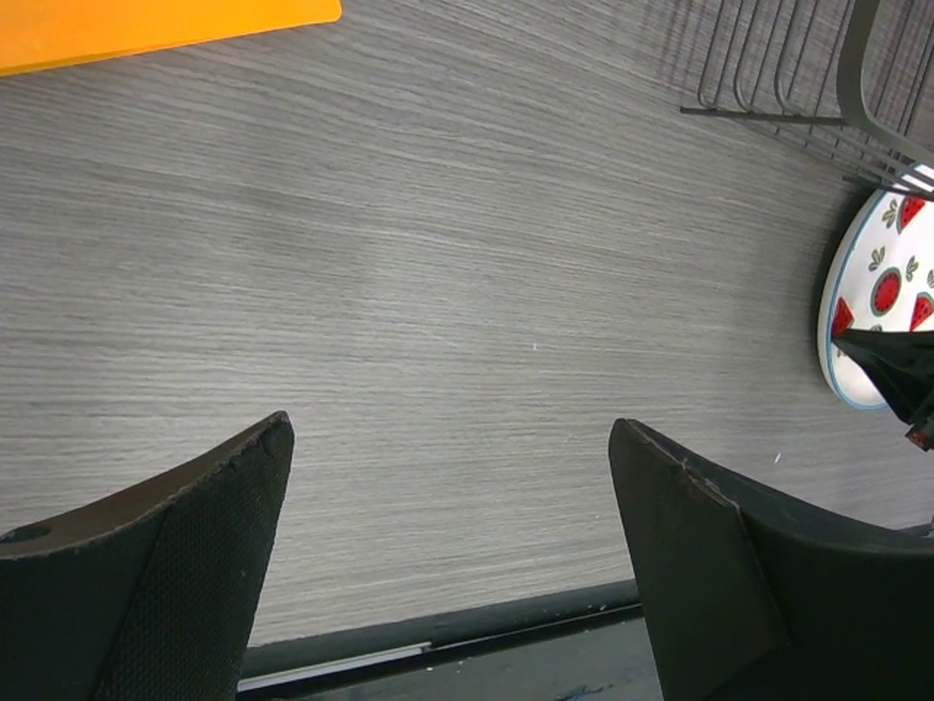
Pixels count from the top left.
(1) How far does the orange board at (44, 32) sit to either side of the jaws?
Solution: 135 mm left.
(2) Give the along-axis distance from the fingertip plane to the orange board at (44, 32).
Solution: 119 mm.
